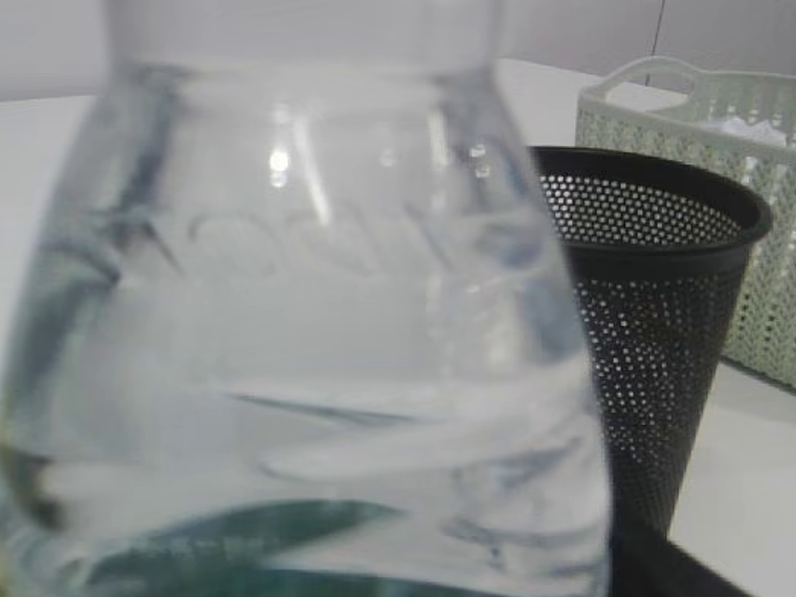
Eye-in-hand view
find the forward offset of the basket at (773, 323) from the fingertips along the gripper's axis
18.1 centimeters
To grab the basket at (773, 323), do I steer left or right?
right
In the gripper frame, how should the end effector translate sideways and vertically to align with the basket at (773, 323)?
right by 17.2 centimeters / down by 2.8 centimeters
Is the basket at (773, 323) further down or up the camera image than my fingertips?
up
